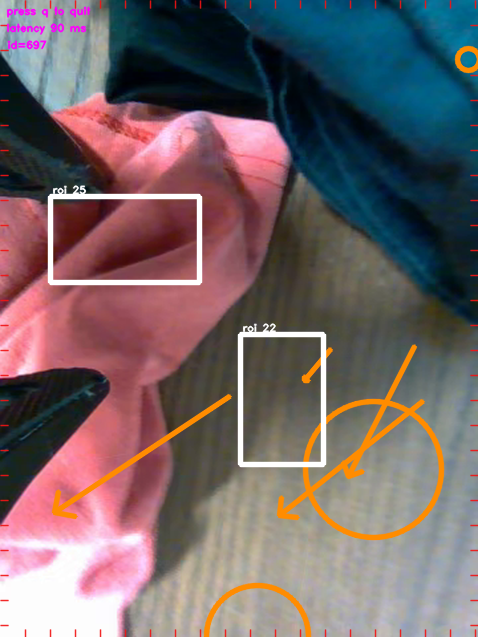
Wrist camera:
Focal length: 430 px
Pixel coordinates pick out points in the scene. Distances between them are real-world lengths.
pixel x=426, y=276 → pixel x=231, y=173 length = 6.8 cm.
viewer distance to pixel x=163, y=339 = 13.0 cm.
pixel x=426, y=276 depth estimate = 12.9 cm.
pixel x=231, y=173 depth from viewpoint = 13.5 cm.
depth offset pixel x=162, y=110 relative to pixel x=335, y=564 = -3.0 cm.
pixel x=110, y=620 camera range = 15.8 cm.
